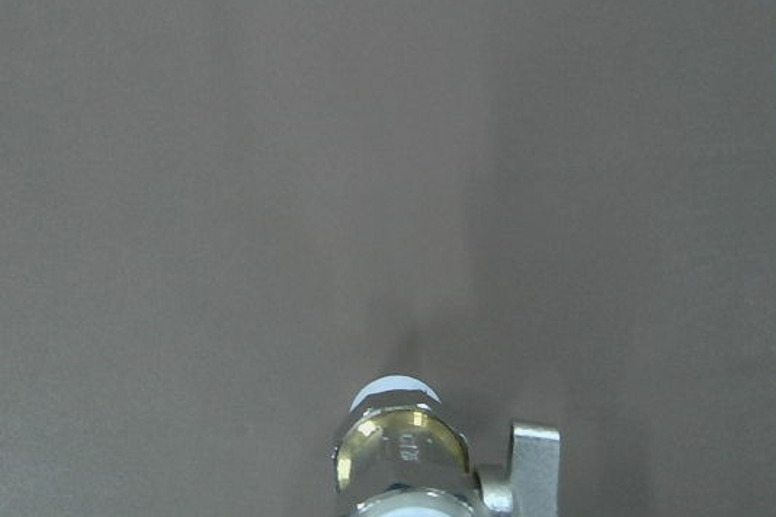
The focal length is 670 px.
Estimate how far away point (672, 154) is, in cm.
22.9
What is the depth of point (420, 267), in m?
0.232
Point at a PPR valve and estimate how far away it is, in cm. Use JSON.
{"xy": [406, 475], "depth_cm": 16.2}
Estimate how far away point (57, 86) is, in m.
0.224
